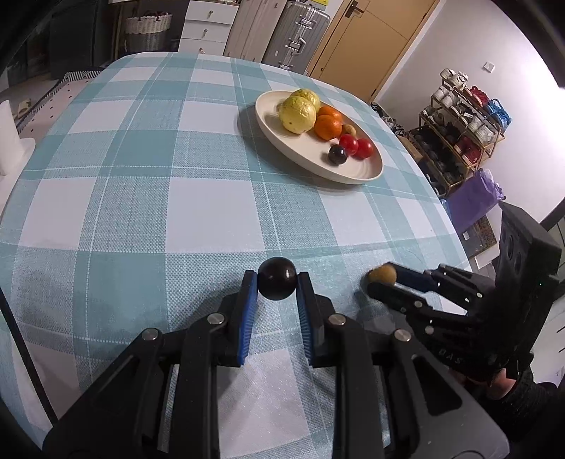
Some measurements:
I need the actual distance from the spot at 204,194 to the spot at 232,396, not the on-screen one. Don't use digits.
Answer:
Fifteen centimetres
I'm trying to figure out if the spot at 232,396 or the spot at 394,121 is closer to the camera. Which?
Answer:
The spot at 232,396
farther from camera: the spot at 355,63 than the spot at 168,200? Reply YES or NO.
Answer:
YES
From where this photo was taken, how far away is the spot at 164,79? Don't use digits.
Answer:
Twenty-six centimetres
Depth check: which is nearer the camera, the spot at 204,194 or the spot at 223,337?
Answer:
The spot at 223,337
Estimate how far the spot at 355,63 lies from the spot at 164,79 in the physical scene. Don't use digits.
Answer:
Two hundred twenty-eight centimetres
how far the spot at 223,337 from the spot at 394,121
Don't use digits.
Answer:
Two hundred twenty-five centimetres
